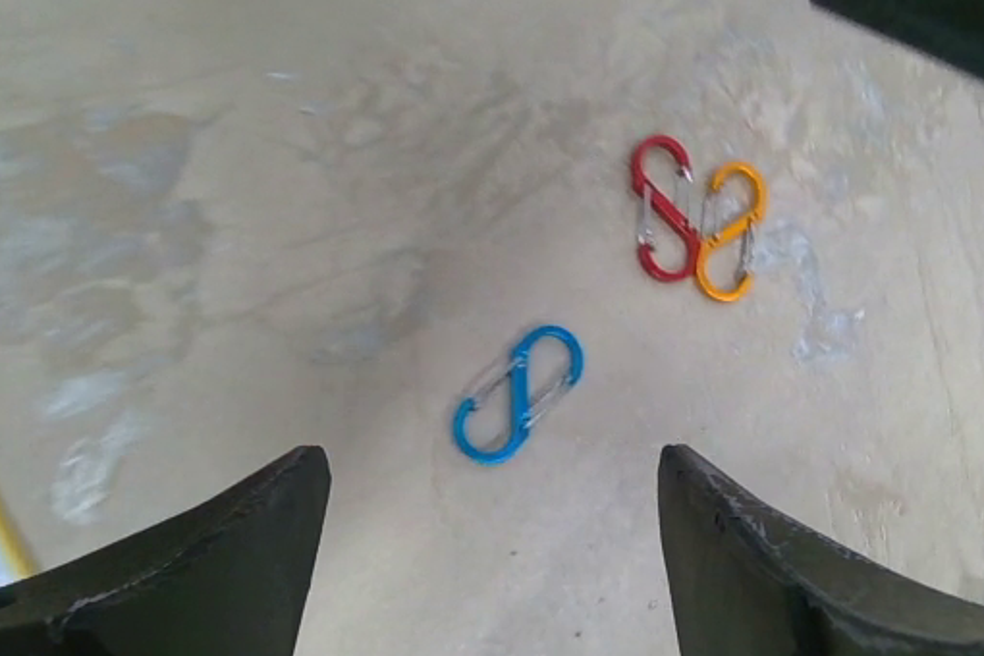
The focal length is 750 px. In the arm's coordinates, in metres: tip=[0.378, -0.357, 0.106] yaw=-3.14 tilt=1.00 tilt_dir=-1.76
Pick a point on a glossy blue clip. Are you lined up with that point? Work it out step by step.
Glossy blue clip: pixel (525, 413)
Spot straight below the gripper: (421, 458)
Offset right in the image ≈ 0.033 m
Offset up in the image ≈ 0.014 m
Image right, in the arm's axes = (cos(yaw), sin(yaw)) = (cos(-3.14), sin(-3.14)) = (-1.000, -0.002)
Image up, in the arm's axes = (-sin(yaw), cos(yaw)) = (0.002, -1.000)
Move = offset right × image right + offset up × image up = 0.033 × (-1.000, -0.002) + 0.014 × (0.002, -1.000) = (-0.033, -0.014) m
Goal = tip + move = (0.378, -0.357) + (-0.033, -0.014) = (0.345, -0.371) m
Distance to move = √((-0.033)² + (-0.014)²) = 0.036 m
Lined up (within 0.02 m)? 0.036 ≥ 0.02, so no
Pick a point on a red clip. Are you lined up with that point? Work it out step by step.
Red clip: pixel (641, 182)
Spot straight below the gripper: (421, 458)
Offset right in the image ≈ 0.072 m
Offset up in the image ≈ 0.093 m
Image right, in the arm's axes = (cos(yaw), sin(yaw)) = (cos(-3.14), sin(-3.14)) = (-1.000, -0.002)
Image up, in the arm's axes = (-sin(yaw), cos(yaw)) = (0.002, -1.000)
Move = offset right × image right + offset up × image up = 0.072 × (-1.000, -0.002) + 0.093 × (0.002, -1.000) = (-0.072, -0.093) m
Goal = tip + move = (0.378, -0.357) + (-0.072, -0.093) = (0.306, -0.450) m
Distance to move = √((-0.072)² + (-0.093)²) = 0.118 m
Lined up (within 0.02 m)? 0.118 ≥ 0.02, so no
